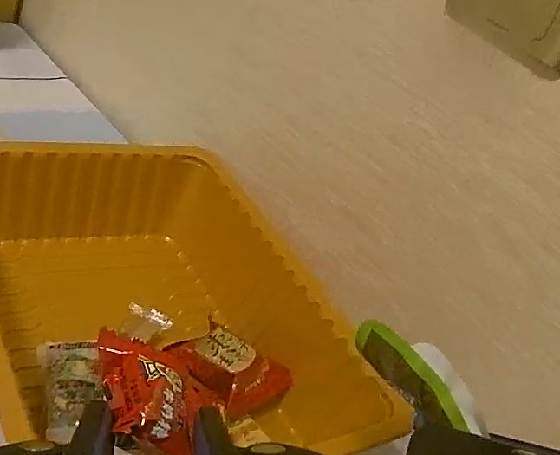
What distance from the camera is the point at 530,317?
35.2cm

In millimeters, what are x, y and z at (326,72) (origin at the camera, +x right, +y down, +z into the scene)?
(33, -105, 433)

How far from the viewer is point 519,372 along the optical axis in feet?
1.176

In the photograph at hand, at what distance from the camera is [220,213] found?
0.460 m

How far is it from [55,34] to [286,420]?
51.1 cm

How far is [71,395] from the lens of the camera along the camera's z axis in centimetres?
30.3

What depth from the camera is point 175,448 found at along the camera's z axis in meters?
0.150

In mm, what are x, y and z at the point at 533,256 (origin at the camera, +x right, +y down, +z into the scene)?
(145, 14, 349)

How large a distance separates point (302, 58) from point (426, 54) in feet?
0.329

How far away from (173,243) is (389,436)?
9.33 inches

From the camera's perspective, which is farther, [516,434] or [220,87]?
[220,87]

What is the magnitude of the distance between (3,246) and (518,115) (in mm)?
335

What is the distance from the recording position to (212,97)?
0.512 meters

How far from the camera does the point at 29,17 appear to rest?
0.713 metres

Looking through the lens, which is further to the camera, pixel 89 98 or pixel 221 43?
pixel 89 98

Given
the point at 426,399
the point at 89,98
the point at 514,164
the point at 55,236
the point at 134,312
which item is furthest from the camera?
the point at 89,98

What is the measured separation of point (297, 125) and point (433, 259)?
0.137m

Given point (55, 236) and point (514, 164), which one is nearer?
point (514, 164)

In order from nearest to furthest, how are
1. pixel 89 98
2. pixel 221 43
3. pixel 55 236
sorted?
pixel 55 236 < pixel 221 43 < pixel 89 98

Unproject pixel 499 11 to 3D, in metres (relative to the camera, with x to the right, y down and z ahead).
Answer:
(0.128, -0.120, 0.338)

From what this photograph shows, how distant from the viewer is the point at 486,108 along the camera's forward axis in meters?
0.358

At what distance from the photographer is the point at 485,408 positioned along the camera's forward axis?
375 mm

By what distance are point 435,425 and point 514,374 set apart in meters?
0.187
